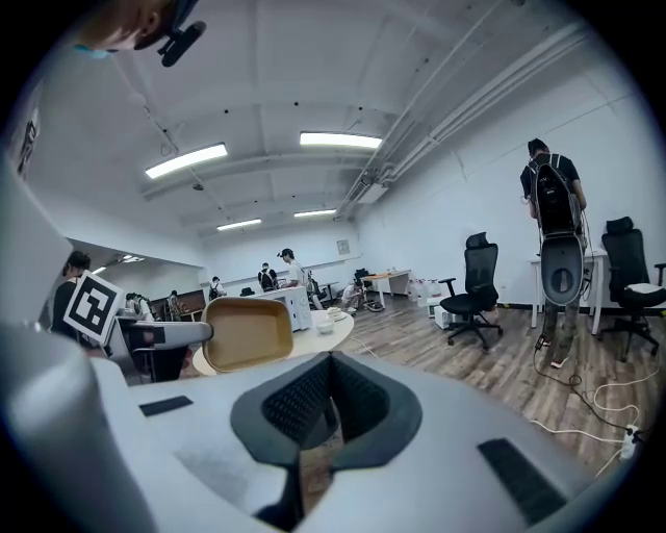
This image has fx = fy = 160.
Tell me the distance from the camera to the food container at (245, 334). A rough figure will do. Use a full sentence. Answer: The food container at (245, 334) sits 0.2 m from the camera.
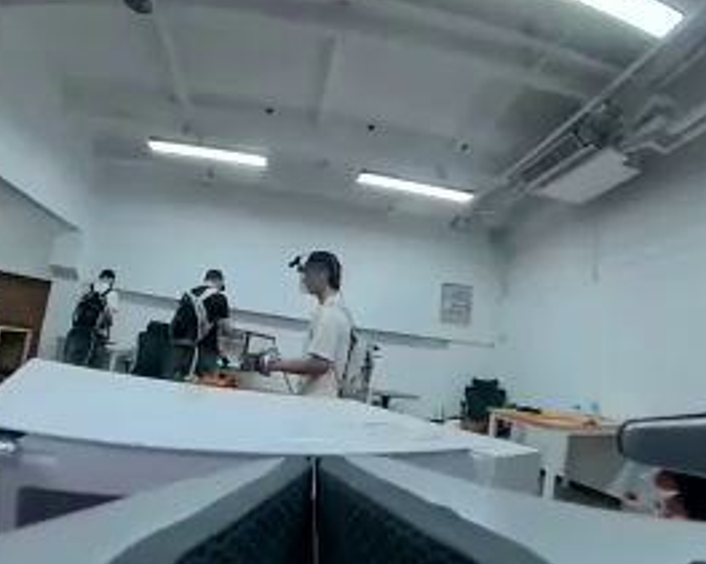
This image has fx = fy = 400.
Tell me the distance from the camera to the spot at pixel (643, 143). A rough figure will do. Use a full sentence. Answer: The spot at pixel (643, 143) sits 2.7 m from the camera.
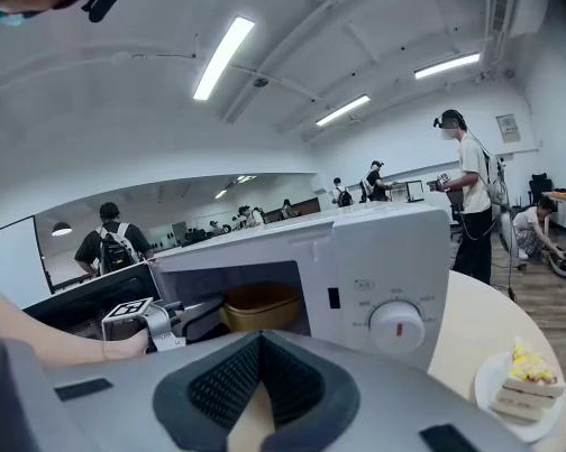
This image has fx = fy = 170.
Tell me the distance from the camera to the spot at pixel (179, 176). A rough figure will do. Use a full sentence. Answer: The spot at pixel (179, 176) sits 2.6 m from the camera.
